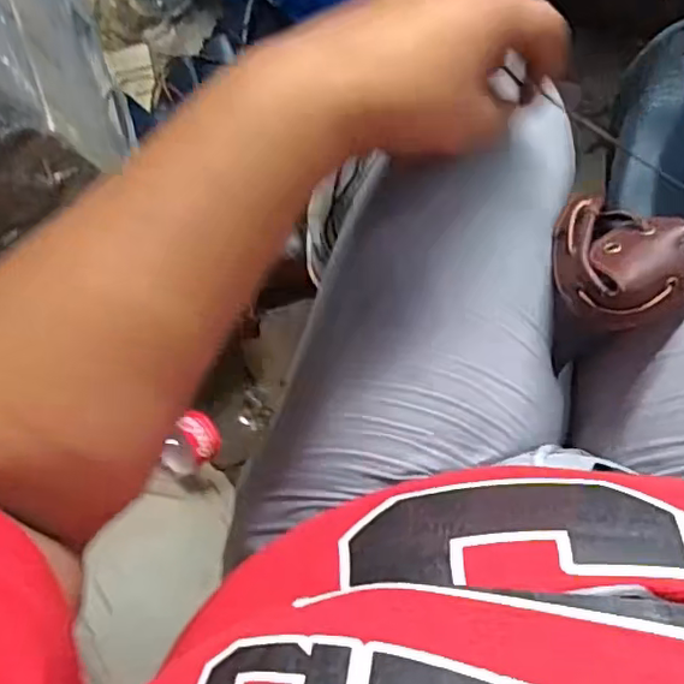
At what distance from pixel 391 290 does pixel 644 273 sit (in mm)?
119

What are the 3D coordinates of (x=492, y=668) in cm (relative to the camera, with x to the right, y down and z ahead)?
(3.2, 7.0, 14.3)

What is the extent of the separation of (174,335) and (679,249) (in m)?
0.224

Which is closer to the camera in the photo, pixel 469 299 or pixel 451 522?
pixel 451 522

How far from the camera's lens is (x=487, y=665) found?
144 millimetres

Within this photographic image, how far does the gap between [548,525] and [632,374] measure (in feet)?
0.492

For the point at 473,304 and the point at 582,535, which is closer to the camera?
the point at 582,535

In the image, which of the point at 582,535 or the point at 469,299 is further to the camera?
the point at 469,299

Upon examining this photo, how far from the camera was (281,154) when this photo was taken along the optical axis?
249mm

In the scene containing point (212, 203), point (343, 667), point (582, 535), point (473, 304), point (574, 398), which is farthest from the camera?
point (574, 398)

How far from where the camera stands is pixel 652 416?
1.051 feet

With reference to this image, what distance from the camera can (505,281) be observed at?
33.8 centimetres

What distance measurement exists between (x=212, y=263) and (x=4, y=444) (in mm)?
85

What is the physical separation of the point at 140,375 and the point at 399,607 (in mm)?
124

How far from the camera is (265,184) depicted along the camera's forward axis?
0.808ft

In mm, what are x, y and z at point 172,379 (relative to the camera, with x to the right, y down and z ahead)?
(-60, 14, 254)

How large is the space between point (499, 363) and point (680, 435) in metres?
0.092

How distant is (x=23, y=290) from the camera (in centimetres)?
23.4

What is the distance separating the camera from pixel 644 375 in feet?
1.072

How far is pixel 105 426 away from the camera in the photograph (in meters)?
0.237

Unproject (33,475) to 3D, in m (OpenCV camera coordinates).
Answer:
(-0.096, 0.042, 0.227)

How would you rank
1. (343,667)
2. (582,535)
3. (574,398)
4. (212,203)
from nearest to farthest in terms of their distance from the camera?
1. (343,667)
2. (582,535)
3. (212,203)
4. (574,398)

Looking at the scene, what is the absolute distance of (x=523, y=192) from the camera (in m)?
0.338
